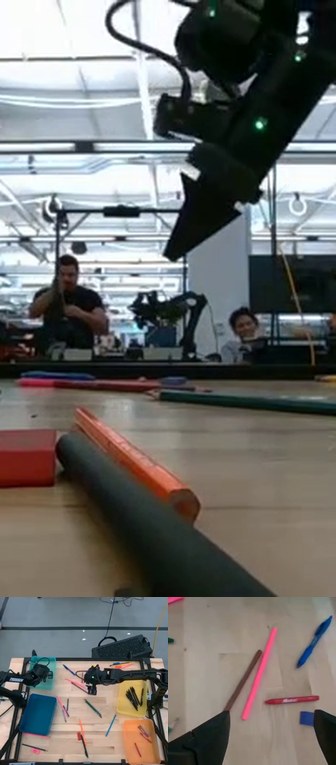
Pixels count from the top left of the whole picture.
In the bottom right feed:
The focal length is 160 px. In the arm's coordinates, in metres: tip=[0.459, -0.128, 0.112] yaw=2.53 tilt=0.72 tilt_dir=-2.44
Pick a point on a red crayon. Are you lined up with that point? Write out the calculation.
Red crayon: at (292, 700)
Spot straight below the gripper: (243, 731)
Offset right in the image ≈ 0.071 m
Offset up in the image ≈ 0.047 m
Image right, in the arm's axes = (cos(yaw), sin(yaw)) = (cos(2.53), sin(2.53)) = (-0.819, 0.574)
Image up, in the arm's axes = (-sin(yaw), cos(yaw)) = (-0.574, -0.819)
Move = offset right × image right + offset up × image up = 0.071 × (-0.819, 0.574) + 0.047 × (-0.574, -0.819) = (-0.085, 0.002) m
New position = tip + move = (0.459, -0.128) + (-0.085, 0.002) = (0.374, -0.126) m
Distance to move = √((-0.085)² + 0.002²) = 0.085 m
Lined up (within 0.02 m)? 0.085 ≥ 0.02, so no
